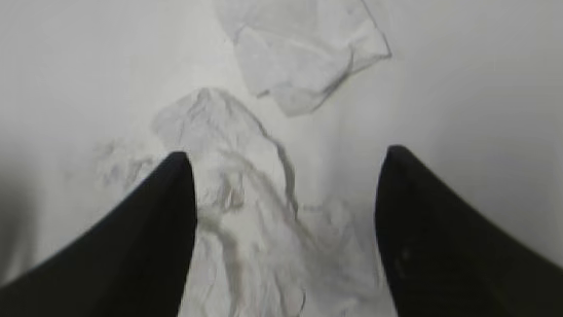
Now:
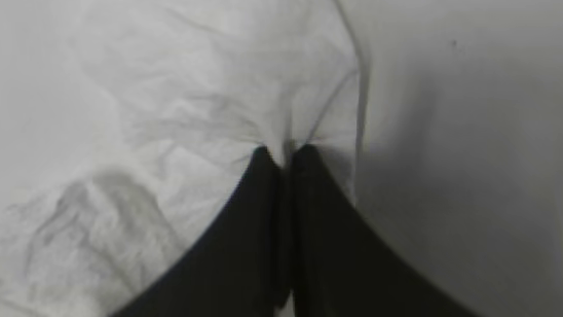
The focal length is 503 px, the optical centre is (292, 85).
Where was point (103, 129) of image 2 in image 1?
[212, 73]
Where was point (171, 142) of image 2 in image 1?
[250, 72]
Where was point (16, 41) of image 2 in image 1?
[162, 33]
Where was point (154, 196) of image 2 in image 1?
[243, 104]
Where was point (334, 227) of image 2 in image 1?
on the gripper
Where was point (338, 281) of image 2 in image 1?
on the gripper
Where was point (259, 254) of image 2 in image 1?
on the gripper
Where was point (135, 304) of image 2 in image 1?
on the gripper
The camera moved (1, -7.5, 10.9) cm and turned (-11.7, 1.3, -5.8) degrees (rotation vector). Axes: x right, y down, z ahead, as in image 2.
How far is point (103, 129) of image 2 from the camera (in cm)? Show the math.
Same point in image 1: (212, 73)
Lens distortion: small
With the camera's turn undone = (212, 73) rotated by (11.7, -1.3, 5.8) degrees = (205, -41)
Parallax in y = -41 - 129 = -170 px
Pixels from centre = -41 - 85 = -126 px
Depth = (focal length * move down - pixels from centre * move ahead) / parallax = (503 * (-7.5) - (-126) * 10.9) / (-170) = (-3772.5 - (-1373.4)) / (-170) = -2399.1 / (-170) = 14.1 cm
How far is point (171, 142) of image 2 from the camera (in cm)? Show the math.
Same point in image 1: (250, 72)
Lens distortion: small
With the camera's turn undone = (250, 72) rotated by (11.7, -1.3, 5.8) degrees = (244, -38)
Parallax in y = -38 - 142 = -180 px
Pixels from centre = -38 - 85 = -123 px
Depth = (focal length * move down - pixels from centre * move ahead) / parallax = (503 * (-7.5) - (-123) * 10.9) / (-180) = (-3772.5 - (-1340.7)) / (-180) = -2431.8 / (-180) = 13.5 cm
